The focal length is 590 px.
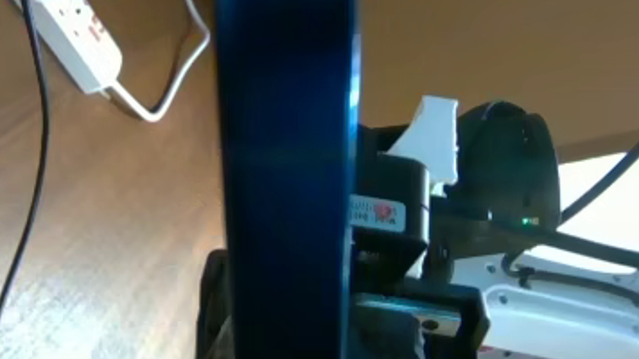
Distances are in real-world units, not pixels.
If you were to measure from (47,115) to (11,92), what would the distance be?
0.120 feet

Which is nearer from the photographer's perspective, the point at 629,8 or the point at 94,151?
the point at 94,151

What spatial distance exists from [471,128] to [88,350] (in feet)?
1.244

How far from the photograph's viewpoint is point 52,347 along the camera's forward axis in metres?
0.455

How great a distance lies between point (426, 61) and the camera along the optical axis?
0.889 m

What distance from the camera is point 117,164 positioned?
22.69 inches

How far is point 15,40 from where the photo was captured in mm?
478

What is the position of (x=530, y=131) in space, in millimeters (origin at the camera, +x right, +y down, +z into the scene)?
(95, -22, 266)

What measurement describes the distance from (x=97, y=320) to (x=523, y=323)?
13.70 inches

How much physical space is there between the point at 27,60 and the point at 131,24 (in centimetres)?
18.6

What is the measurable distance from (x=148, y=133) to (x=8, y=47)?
19.1 cm

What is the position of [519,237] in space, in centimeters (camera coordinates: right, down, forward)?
(9.0, 2.6, 27.1)

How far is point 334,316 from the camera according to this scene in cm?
6.4

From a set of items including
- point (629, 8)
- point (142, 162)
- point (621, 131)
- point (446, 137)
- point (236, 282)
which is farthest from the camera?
point (621, 131)

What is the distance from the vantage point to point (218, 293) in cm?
20.9

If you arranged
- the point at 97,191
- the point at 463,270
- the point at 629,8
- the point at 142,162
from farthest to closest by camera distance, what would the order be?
1. the point at 629,8
2. the point at 142,162
3. the point at 97,191
4. the point at 463,270

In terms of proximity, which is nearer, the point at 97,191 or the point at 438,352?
the point at 438,352

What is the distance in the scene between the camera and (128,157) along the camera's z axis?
595mm

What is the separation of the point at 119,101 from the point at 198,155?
15.4 centimetres

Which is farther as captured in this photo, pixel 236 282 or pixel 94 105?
pixel 94 105

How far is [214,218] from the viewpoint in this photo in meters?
0.736

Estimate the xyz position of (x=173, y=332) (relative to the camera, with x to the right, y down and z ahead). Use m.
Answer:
(-0.150, 0.156, 0.605)

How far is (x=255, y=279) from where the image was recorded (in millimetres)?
61
